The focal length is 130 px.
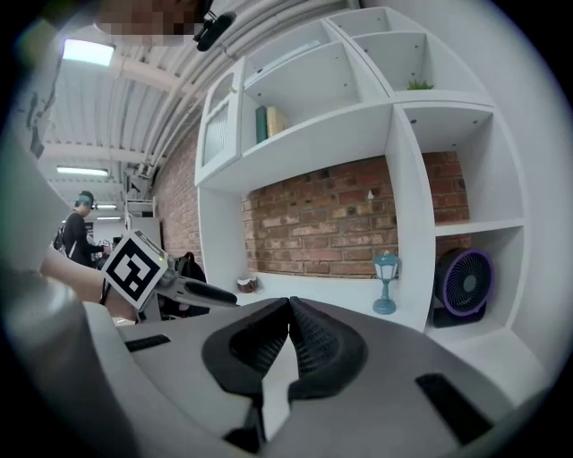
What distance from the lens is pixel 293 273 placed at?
2.238ft

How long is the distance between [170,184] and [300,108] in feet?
7.513

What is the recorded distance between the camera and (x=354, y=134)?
0.296 meters

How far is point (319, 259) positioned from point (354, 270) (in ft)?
0.543

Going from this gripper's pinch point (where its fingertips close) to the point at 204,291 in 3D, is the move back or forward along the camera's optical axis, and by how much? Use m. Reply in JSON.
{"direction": "forward", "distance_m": 0.105}

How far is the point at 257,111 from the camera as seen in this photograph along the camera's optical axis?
0.439m

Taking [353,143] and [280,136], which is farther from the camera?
[353,143]

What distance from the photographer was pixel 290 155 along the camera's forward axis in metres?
0.395

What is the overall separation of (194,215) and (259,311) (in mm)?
1498

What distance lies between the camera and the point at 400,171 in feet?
0.881

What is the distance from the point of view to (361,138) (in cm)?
30.8

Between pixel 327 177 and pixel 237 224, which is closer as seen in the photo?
pixel 327 177

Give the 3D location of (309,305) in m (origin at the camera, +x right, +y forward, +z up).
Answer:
(0.016, 0.096, -0.058)

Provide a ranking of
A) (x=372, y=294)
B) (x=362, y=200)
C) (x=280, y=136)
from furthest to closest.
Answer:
(x=362, y=200) > (x=372, y=294) > (x=280, y=136)

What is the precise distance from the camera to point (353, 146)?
1.154 feet

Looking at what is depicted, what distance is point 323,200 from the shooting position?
588mm

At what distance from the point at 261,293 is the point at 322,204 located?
513 mm

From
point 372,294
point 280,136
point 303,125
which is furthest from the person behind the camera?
point 372,294

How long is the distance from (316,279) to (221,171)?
55.6cm

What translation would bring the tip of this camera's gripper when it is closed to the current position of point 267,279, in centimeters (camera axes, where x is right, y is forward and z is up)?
(-10.0, 55.2, -19.6)

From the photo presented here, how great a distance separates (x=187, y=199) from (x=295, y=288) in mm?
1522

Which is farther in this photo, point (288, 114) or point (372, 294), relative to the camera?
point (288, 114)

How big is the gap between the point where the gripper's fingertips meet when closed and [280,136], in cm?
35.3

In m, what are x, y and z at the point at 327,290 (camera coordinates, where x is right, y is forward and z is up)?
(0.155, 0.507, -0.240)

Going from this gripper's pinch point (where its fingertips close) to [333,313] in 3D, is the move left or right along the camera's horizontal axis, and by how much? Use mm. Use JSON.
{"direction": "right", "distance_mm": 37}

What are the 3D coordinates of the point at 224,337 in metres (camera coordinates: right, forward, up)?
(-0.030, 0.049, -0.049)

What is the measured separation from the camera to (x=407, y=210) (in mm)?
269
